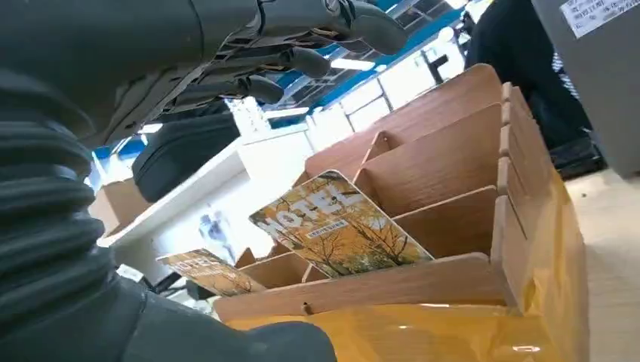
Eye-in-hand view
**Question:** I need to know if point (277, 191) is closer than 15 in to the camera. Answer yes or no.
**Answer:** No.

